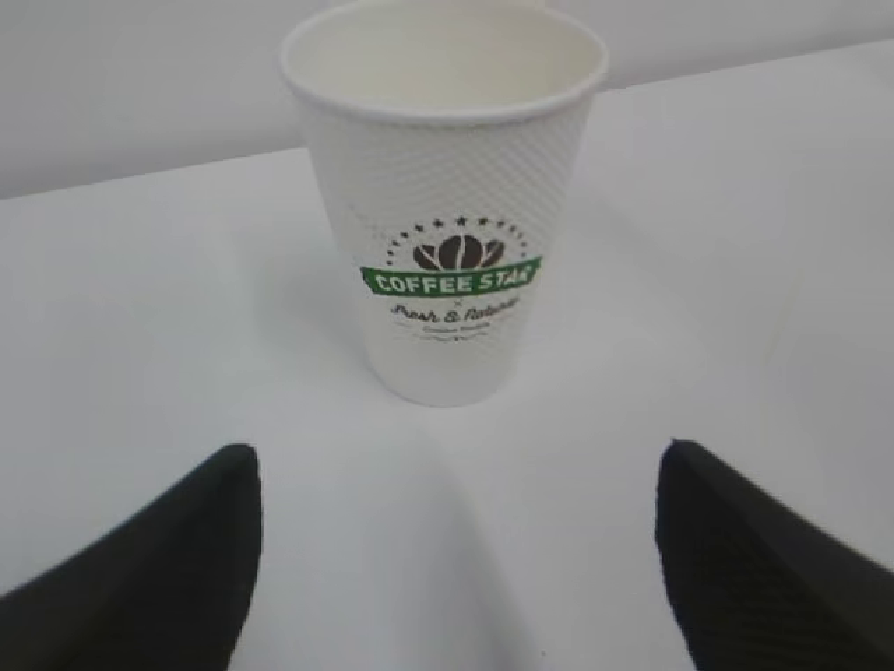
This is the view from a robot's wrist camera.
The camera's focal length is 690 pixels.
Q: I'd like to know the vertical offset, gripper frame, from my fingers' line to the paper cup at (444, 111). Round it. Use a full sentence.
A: The end-effector-frame vertical offset from the gripper line to the paper cup comes out to 6 centimeters up.
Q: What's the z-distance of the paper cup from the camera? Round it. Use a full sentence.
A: The distance between the lens and the paper cup is 17 centimeters.
